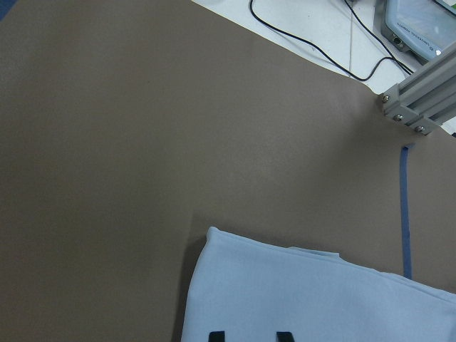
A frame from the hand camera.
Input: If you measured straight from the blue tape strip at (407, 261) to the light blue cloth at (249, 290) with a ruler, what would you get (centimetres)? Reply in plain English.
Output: Just about 17 centimeters.
